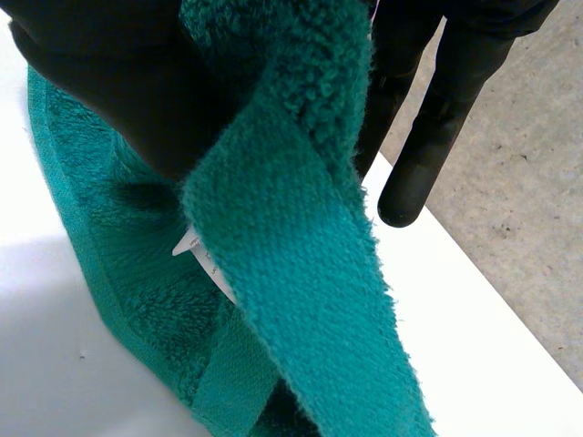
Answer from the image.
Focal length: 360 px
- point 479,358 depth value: 34.0 cm
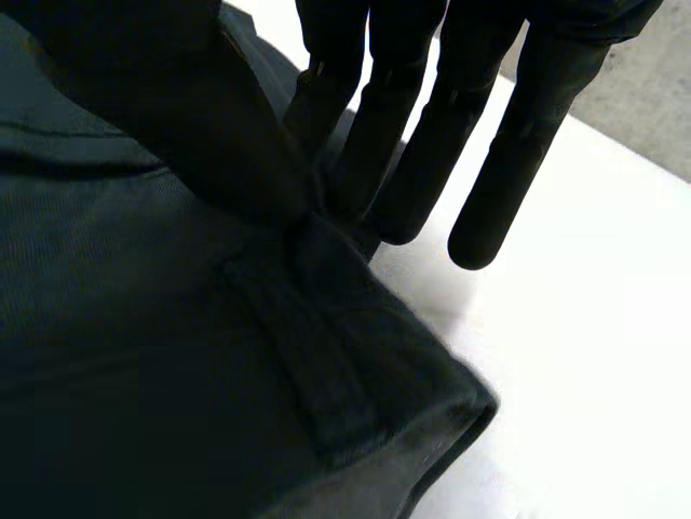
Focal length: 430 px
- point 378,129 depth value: 13.4 cm
